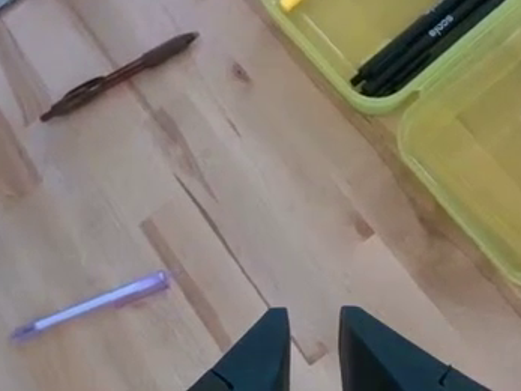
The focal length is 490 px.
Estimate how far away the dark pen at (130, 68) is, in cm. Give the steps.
Actual size ≈ 14.1 cm
Opposite edges: (41, 116), (198, 33)
Size in the image = √((198 − 41)² + (116 − 33)²) = 178 px
Distance from the camera = focal length × actual size ÷ size in the image = 490 × 14.1 ÷ 178 = 38.8 cm
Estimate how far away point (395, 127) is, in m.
0.329
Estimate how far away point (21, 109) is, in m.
0.396
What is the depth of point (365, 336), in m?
0.089
